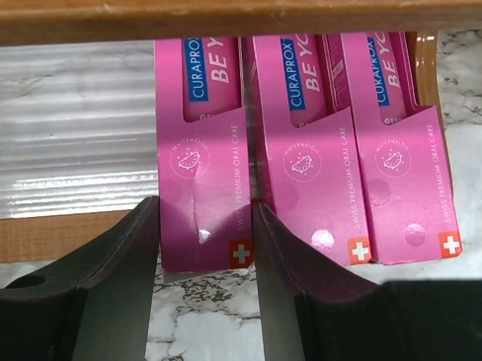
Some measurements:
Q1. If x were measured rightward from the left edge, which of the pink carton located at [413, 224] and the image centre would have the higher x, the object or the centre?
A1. the object

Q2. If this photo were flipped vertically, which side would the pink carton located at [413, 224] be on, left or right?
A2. right

